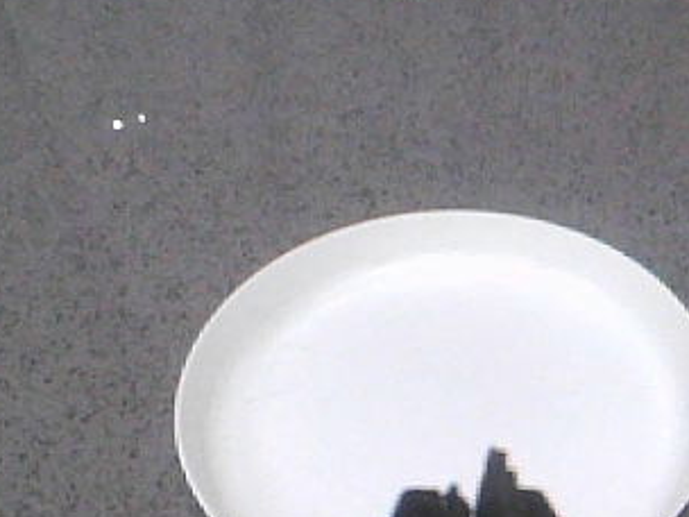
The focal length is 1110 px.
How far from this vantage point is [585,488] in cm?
36.2

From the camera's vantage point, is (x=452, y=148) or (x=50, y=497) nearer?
(x=50, y=497)

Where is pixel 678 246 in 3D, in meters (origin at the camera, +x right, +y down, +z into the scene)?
(0.139, -0.006, 0.453)

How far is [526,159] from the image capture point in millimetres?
511

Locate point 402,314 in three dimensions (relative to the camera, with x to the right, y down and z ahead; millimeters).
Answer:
(23, 22, 437)

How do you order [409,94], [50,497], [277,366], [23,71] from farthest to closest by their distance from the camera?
[23,71] > [409,94] > [277,366] > [50,497]

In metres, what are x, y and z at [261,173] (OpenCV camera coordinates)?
(-0.037, -0.039, 0.521)

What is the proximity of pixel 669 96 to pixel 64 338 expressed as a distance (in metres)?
0.304

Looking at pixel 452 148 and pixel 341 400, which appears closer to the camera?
pixel 341 400

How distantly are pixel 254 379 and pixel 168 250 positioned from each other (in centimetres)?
9.5

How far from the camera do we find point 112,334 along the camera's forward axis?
448 millimetres

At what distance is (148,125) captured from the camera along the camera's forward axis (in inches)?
22.03

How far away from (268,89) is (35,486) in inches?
10.02

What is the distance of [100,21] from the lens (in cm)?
64.4

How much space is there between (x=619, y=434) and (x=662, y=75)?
243 mm

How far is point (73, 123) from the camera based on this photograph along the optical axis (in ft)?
1.854

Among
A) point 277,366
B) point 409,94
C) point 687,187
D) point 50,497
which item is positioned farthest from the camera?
point 409,94

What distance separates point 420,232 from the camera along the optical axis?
45.3cm

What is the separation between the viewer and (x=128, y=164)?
1.758 feet

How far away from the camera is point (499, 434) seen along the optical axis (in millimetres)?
386

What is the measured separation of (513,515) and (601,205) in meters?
0.389

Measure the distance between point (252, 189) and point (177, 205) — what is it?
0.109 ft
